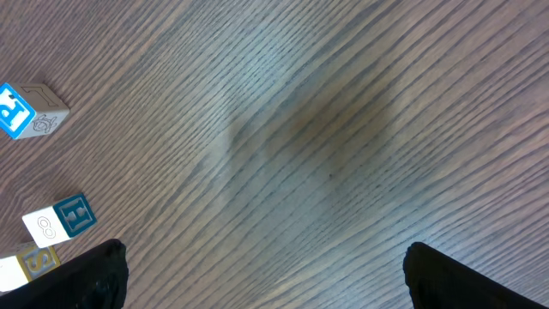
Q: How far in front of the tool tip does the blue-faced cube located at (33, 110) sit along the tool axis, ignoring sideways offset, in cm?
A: 12.5
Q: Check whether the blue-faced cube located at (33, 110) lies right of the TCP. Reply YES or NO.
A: NO.
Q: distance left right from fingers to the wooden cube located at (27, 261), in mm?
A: 212 left
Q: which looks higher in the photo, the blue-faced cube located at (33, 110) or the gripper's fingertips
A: The blue-faced cube located at (33, 110).
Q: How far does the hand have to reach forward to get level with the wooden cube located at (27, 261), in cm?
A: 10.5
